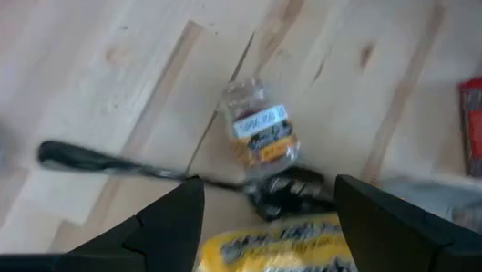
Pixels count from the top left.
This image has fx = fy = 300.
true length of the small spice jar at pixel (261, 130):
5.9 cm
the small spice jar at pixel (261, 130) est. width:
3.7 cm
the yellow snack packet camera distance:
16.0 cm
